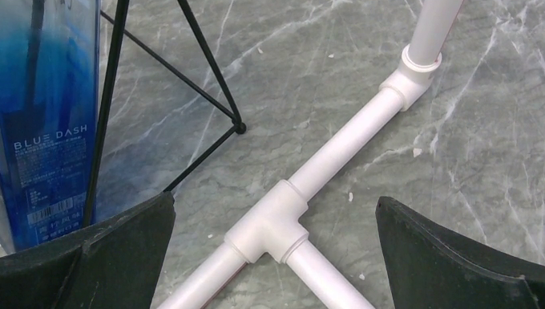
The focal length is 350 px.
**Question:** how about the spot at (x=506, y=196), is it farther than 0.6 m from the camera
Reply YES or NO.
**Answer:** NO.

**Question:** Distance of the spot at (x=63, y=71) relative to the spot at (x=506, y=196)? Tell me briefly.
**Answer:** Estimated: 0.343 m.

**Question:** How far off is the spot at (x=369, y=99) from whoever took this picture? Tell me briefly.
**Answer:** The depth is 0.342 m.

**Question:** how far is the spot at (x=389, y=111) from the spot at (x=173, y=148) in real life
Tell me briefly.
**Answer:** Around 0.210 m.

